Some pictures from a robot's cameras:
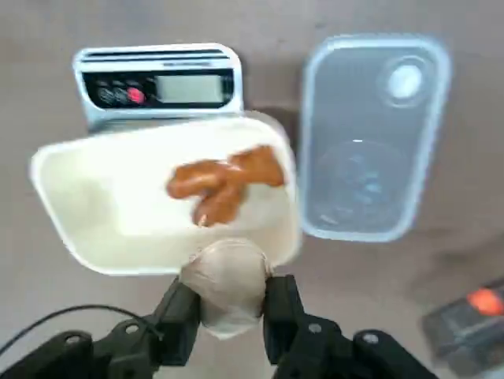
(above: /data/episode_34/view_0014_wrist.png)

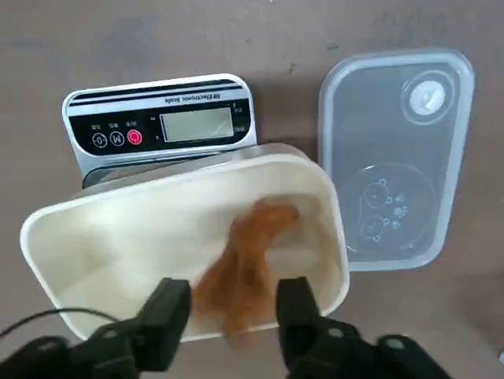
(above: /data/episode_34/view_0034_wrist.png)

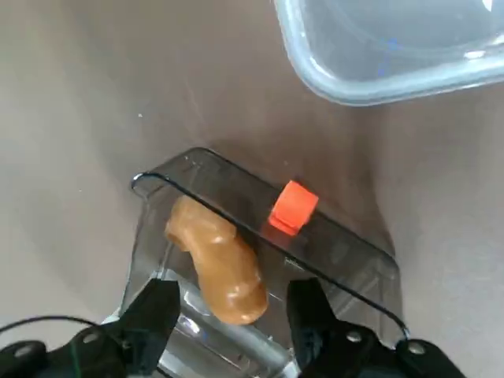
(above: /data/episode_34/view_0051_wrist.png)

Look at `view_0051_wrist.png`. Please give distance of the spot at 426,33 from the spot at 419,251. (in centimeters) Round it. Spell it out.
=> nine centimetres
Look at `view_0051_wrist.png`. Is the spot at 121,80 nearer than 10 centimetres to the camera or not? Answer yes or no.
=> no
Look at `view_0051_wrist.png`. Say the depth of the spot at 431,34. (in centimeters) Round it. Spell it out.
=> eleven centimetres
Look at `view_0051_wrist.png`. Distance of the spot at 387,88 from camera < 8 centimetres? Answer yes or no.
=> no
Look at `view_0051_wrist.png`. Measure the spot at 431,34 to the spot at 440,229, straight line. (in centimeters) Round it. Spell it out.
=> eight centimetres
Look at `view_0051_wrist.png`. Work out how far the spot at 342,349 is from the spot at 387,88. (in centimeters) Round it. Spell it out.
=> ten centimetres
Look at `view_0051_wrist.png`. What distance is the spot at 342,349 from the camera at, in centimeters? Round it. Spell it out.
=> nine centimetres
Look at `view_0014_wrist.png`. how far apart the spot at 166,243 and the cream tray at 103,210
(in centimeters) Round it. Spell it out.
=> seven centimetres
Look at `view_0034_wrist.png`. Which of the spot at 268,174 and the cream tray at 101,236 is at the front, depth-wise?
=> the spot at 268,174
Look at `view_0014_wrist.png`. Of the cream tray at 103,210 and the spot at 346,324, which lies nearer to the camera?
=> the cream tray at 103,210
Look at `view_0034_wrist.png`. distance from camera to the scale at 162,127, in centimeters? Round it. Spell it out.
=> twenty-three centimetres
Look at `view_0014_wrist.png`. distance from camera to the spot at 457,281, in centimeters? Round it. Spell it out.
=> thirty-three centimetres
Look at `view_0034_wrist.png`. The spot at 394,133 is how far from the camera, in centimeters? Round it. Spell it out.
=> twenty-five centimetres
